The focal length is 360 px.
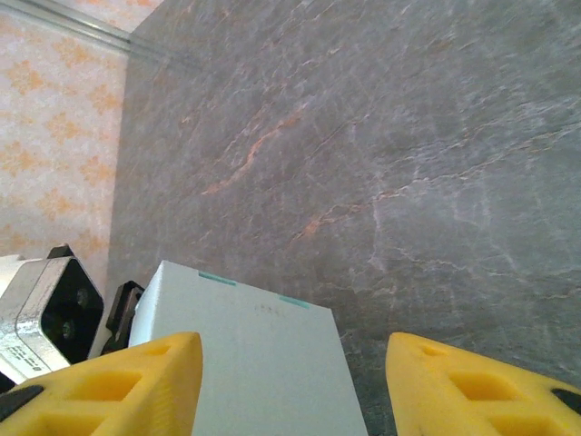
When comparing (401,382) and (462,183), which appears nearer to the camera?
(401,382)

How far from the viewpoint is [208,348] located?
14.6 cm

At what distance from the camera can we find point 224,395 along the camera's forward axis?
0.443 feet

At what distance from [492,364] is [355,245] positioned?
0.587 ft

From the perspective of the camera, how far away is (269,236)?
322 millimetres

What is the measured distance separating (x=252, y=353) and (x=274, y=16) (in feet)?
1.037

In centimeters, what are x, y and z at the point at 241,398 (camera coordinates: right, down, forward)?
(-2.1, 7.1, 13.8)

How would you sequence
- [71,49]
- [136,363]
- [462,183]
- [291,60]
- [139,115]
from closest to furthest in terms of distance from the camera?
[136,363]
[462,183]
[291,60]
[139,115]
[71,49]

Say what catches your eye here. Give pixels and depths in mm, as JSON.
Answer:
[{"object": "box", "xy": [245, 363], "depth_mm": 150}]

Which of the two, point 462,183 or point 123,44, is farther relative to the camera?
point 123,44

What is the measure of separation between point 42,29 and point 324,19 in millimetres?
601

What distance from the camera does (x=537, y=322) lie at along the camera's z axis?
168 mm

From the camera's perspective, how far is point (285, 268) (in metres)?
0.303

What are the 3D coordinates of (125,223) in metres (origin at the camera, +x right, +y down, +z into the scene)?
(-0.296, 0.016, 0.620)

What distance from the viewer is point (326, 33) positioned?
0.289m

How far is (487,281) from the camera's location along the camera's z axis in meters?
0.185

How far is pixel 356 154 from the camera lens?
25.6 cm
